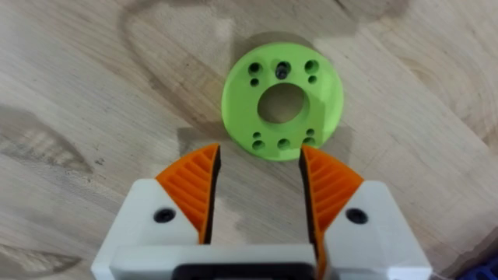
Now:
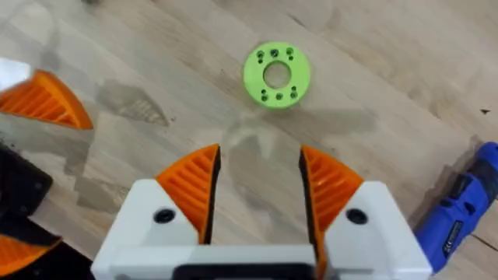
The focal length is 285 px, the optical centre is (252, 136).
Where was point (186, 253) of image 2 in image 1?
on the gripper
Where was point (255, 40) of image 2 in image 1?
[247, 31]
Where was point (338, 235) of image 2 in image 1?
on the gripper
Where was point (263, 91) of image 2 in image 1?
[256, 134]
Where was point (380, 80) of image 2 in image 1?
[450, 113]
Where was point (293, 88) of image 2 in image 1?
[310, 131]
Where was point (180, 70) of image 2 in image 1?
[100, 80]
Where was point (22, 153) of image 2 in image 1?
out of view
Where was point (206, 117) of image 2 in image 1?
[157, 160]
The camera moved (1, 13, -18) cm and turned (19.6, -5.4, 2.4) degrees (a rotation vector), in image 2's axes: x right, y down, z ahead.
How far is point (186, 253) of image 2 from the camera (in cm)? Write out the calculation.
In image 1: it moves with the camera, so can't triangulate
Depth by eye ≈ 9.4 cm
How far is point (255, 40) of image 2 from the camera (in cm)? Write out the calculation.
In image 1: (247, 31)
Lens distortion: small
Corrected for the turn = (247, 31) rotated by (-19.6, 5.4, -2.4) degrees = (271, 133)
Disparity in y = 133 - 40 = 93 px
Pixels from centre = 133 - 136 = -3 px
Depth = (focal length · move down - pixels from centre · move ahead) / disparity = (285 · 13 - (-3) · (-18)) / 93 = (3705 - 54) / 93 = 3651 / 93 = 39.3 cm
